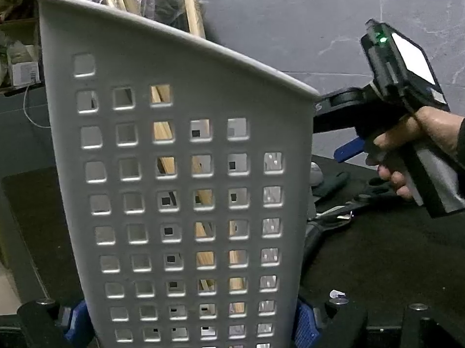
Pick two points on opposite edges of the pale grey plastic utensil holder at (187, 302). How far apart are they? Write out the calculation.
Actual size ≈ 6.5 cm
Opposite edges: (59, 182), (306, 207)
Apparent size = √((306 − 59)² + (207 − 182)²) = 248 px
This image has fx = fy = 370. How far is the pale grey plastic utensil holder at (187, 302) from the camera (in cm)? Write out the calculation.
Depth = focal length × actual size / apparent size = 370 × 6.5 / 248 = 9.7 cm
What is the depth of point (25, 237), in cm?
34.6
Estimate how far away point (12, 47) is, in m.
1.717
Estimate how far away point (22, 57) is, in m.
1.751
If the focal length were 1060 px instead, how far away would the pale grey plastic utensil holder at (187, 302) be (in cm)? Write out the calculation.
Depth = focal length × actual size / apparent size = 1060 × 6.5 / 248 = 27.8 cm
